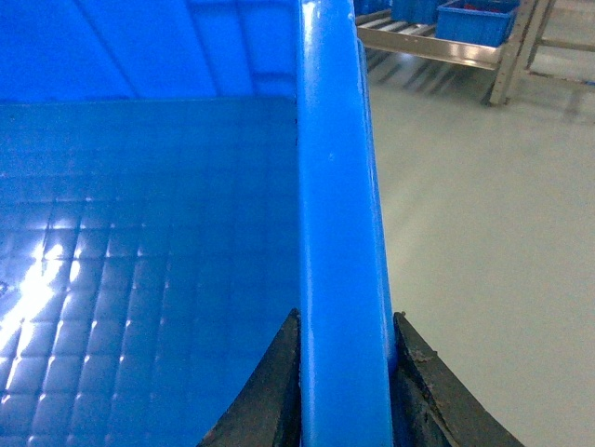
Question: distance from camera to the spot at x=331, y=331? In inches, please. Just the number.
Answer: 2.8

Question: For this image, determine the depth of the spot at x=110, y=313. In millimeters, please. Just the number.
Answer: 229

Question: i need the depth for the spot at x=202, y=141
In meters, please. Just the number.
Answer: 0.270

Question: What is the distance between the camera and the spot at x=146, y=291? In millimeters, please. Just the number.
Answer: 233

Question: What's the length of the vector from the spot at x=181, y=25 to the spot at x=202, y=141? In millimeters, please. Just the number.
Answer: 76

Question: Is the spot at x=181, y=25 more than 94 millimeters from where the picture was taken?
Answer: yes

